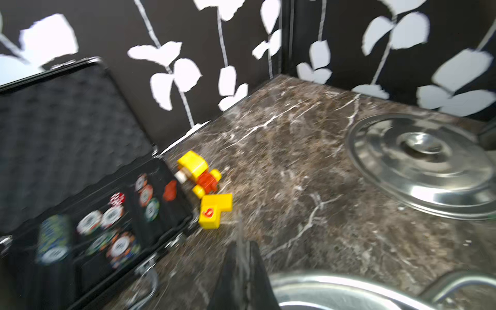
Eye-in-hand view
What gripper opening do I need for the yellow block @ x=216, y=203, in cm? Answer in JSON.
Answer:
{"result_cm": 5.7}
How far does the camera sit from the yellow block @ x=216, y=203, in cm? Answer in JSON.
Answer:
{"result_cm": 33.3}
